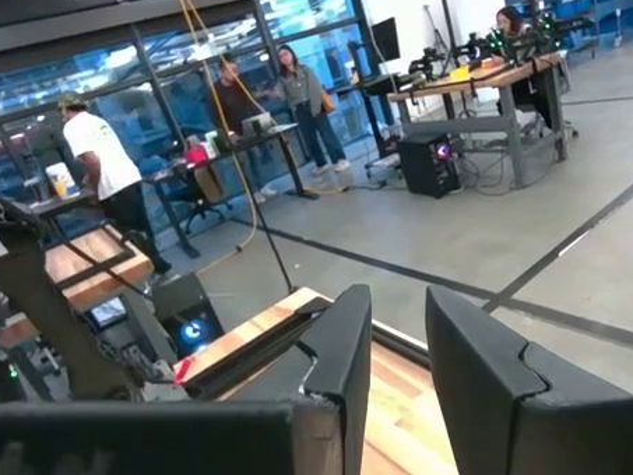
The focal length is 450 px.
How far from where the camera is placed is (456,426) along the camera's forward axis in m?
0.084

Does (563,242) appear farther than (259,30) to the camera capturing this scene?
No

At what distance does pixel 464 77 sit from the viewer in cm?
329.5

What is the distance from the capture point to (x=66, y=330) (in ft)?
2.086

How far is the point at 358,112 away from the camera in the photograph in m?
5.148

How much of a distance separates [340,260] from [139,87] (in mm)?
2779

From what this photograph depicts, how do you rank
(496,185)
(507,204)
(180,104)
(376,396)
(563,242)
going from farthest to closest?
(180,104)
(496,185)
(507,204)
(563,242)
(376,396)

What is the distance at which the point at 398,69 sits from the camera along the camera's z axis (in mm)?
4371

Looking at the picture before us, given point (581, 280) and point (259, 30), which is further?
point (259, 30)

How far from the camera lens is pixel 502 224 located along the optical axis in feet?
9.519

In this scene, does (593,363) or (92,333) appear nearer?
(92,333)

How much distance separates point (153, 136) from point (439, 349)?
16.366ft

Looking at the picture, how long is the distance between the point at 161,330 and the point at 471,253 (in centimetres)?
177.5

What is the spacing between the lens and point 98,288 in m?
1.673

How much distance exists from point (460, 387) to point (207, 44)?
5.097m

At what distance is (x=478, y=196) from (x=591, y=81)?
10.171ft

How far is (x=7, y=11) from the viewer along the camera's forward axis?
13.273ft

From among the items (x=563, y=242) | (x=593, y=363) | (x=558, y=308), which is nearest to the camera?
(x=593, y=363)

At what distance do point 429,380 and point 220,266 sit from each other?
3.515 meters

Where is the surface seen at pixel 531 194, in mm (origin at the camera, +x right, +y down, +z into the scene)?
(1550, -307, 3141)

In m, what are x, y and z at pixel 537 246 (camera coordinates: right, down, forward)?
(1.268, 0.052, 2.505)

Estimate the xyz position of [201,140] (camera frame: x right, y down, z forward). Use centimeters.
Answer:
(-113.0, -97.2, 468.1)

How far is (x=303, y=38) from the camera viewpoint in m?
5.007
